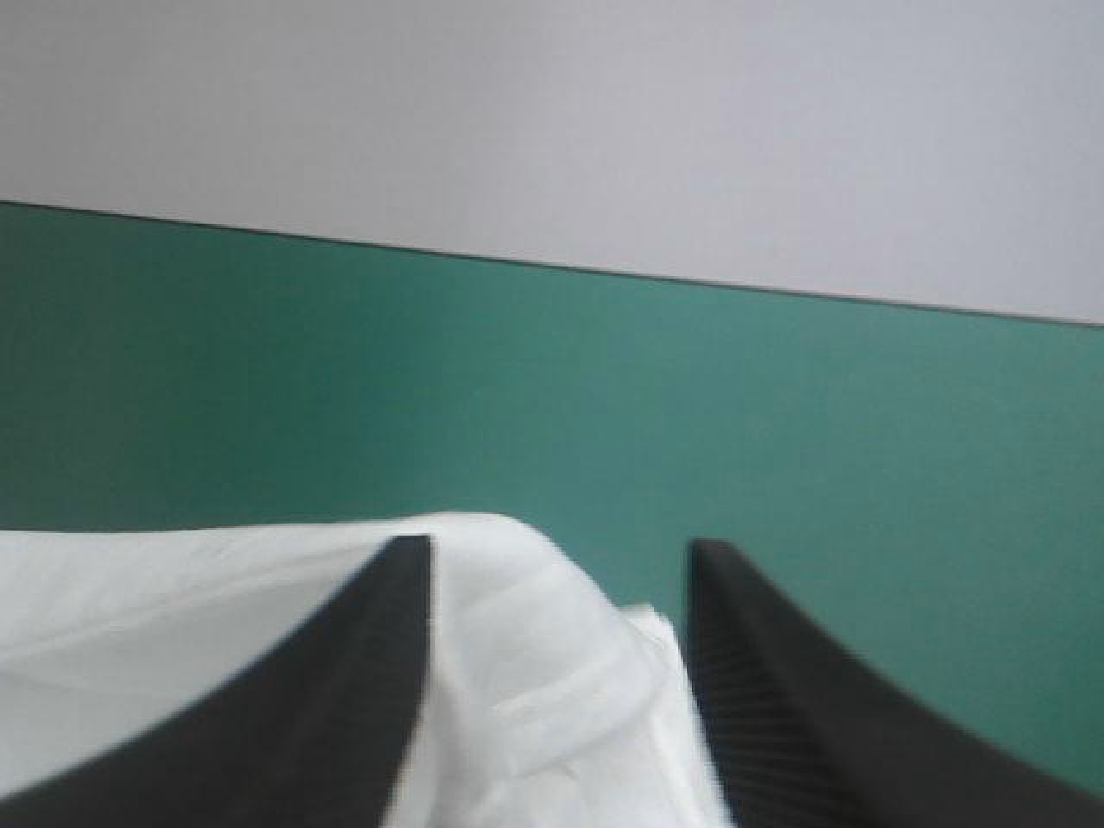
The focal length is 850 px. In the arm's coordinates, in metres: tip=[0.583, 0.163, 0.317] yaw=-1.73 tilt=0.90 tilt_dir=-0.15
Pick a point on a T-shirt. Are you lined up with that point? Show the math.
T-shirt: pixel (518, 675)
Spot straight below the gripper: (550, 764)
Error right in the image ~ -0.012 m
Error up in the image ~ 0.029 m
Image right, in the arm's axes = (cos(yaw), sin(yaw)) = (cos(-1.73), sin(-1.73)) = (-0.159, -0.987)
Image up, in the arm's axes = (-sin(yaw), cos(yaw)) = (0.987, -0.159)
Move = error right * image right + error up * image up = -0.012 * (-0.159, -0.987) + 0.029 * (0.987, -0.159) = (0.031, 0.007) m
New position = tip + move = (0.583, 0.163) + (0.031, 0.007) = (0.614, 0.170) m
Distance to move = sqrt(0.031**2 + 0.007**2) = 0.032 m
Lined up (within 0.02 m)? 0.032 >= 0.02, so no
